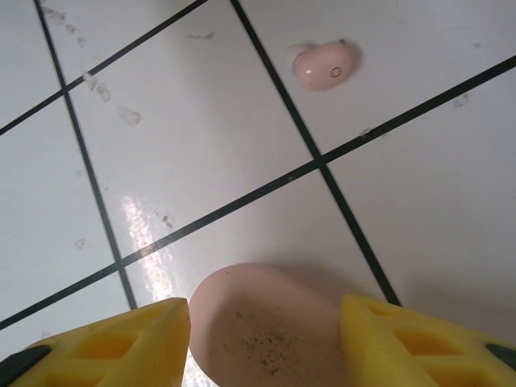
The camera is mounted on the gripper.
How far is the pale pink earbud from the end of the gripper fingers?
9.2cm
